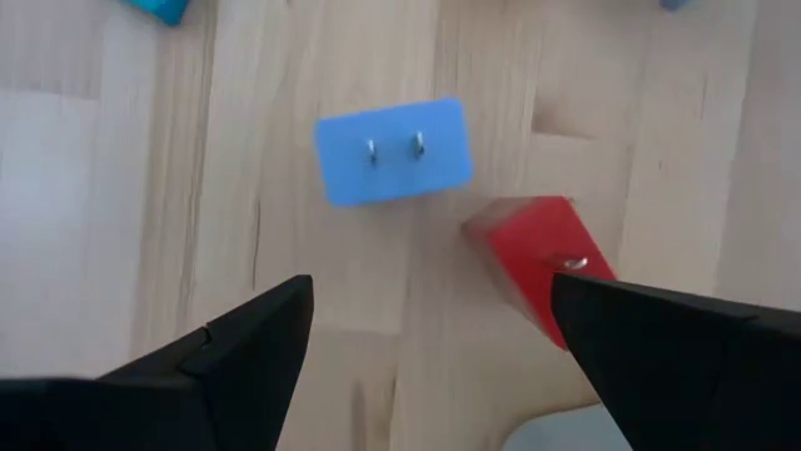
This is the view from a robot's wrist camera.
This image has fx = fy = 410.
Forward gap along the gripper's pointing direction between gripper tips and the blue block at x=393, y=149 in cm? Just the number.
2.6
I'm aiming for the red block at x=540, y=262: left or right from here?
right
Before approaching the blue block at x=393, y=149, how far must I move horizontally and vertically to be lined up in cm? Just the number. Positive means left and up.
[+1.3, +3.4]
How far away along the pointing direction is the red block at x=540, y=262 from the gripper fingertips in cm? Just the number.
1.7
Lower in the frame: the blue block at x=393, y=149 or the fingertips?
the fingertips
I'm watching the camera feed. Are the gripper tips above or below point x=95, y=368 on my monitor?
above
